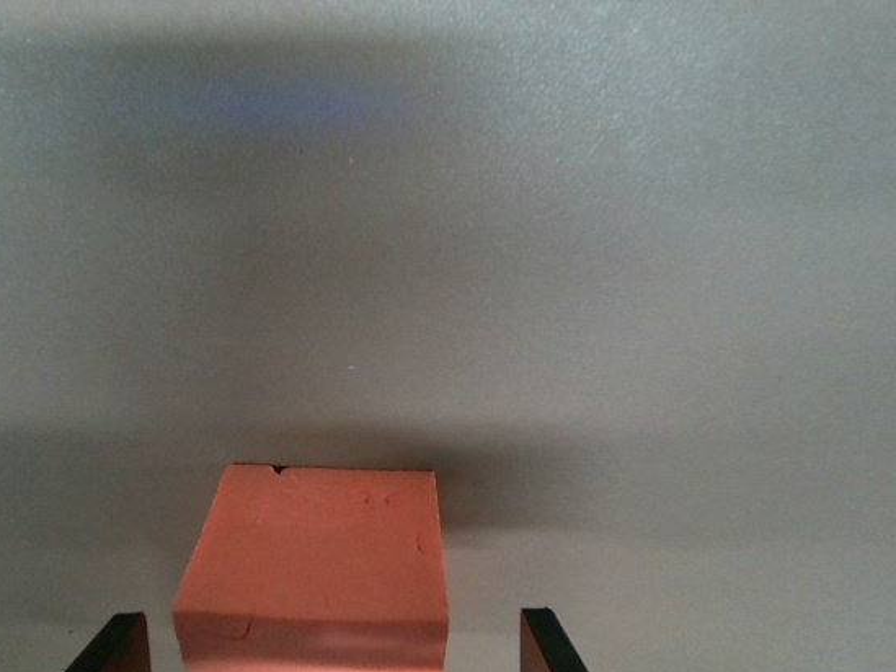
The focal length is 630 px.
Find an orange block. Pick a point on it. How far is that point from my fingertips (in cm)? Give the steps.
Where the fingertips would meet: at (336, 623), depth ≈ 16.4 cm
Orange block: at (310, 607), depth ≈ 15.0 cm
Forward = object depth − fingertip depth = 15.0 − 16.4 = -1.4 cm
Right of the fingertips ≈ -0.5 cm
Down from the fingertips ≈ -0.9 cm
Distance = √(forward² + right² + down²) = √((-1.4)² + (-0.5)² + (-0.9)²) = 1.7 cm
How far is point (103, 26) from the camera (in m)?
0.143
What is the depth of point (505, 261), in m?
0.164
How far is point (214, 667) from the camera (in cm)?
15.2
